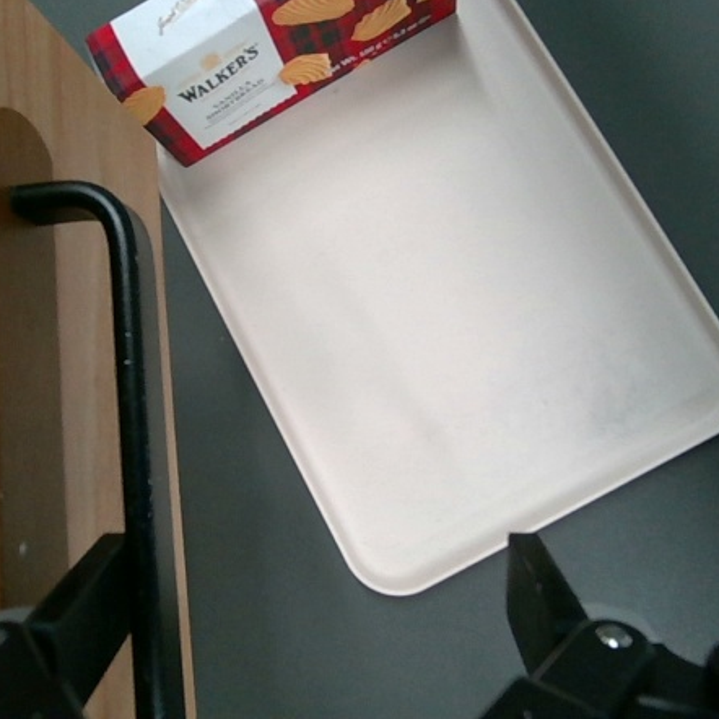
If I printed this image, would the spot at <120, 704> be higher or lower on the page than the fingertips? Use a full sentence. In the image, the spot at <120, 704> appears lower than the fingertips.
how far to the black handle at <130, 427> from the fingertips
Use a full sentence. Right now, the black handle at <130, 427> is 5.4 centimeters from the gripper tips.
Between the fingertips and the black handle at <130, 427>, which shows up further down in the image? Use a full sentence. In the image, the fingertips appear further down.
